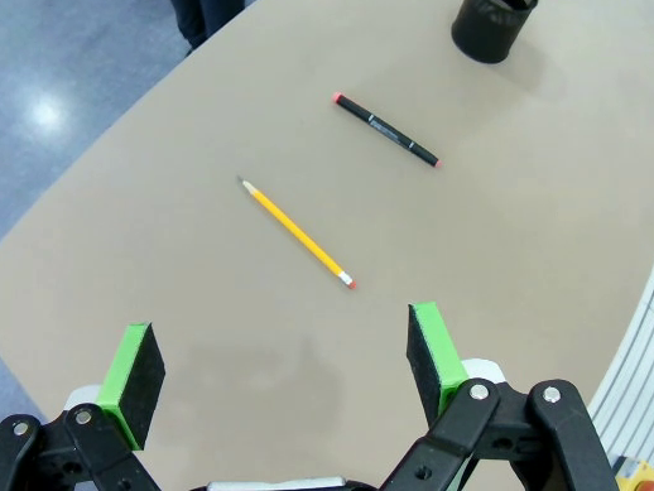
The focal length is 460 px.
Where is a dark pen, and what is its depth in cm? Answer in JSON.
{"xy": [341, 100], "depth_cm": 49.2}
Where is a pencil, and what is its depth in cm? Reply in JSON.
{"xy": [251, 188], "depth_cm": 46.2}
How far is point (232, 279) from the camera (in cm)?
43.5
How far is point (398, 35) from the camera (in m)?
0.53
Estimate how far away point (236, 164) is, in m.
0.48
